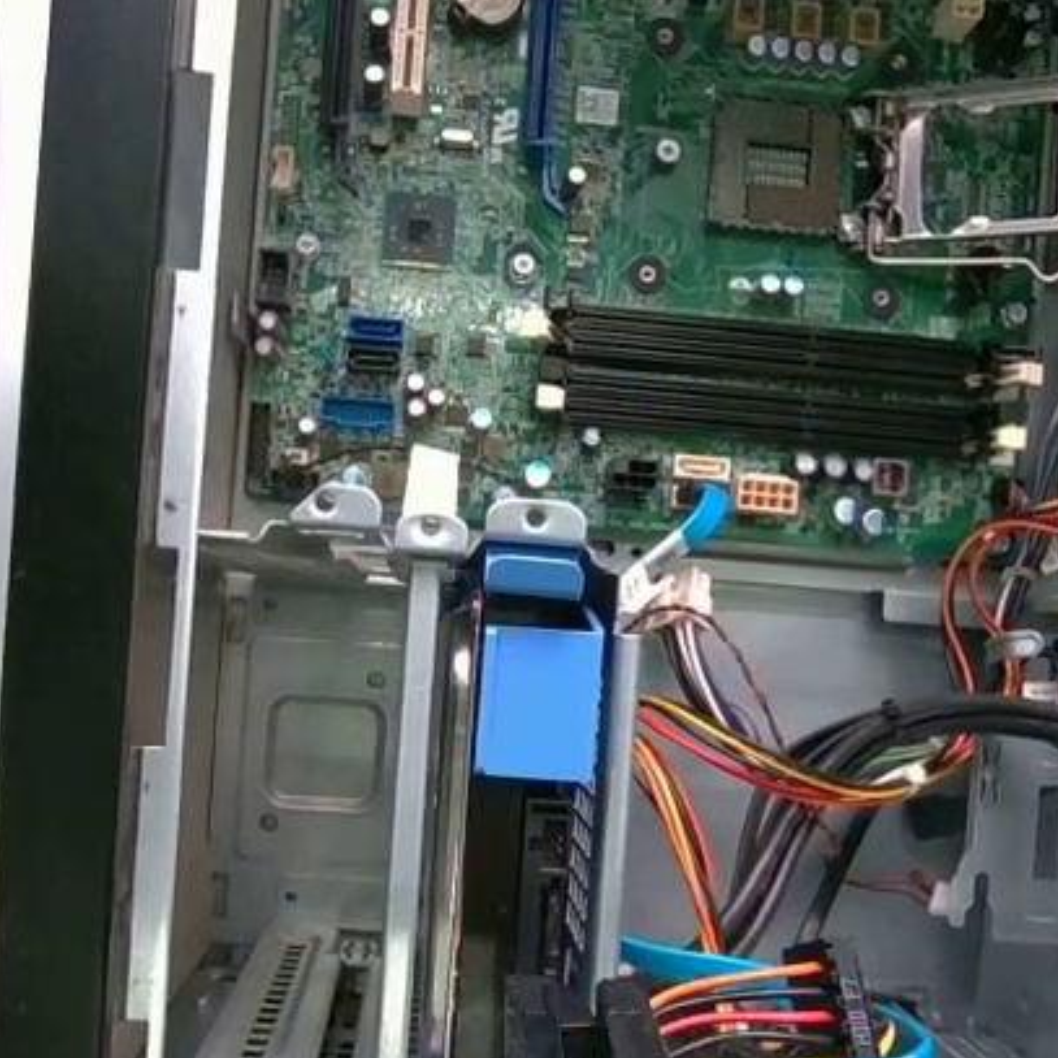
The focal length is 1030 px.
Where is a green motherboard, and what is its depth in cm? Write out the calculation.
Pixel: (552, 211)
Endpoints: (262, 237), (1027, 283)
Size in the image = √((1027 - 262)² + (283 - 237)²) = 766 px
True size ≈ 24.8 cm
Depth = focal length · true size / size in the image = 1030 · 24.8 / 766 = 33.3 cm
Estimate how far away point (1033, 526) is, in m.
0.305
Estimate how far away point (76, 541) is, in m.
0.161
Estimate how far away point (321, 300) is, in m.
0.323
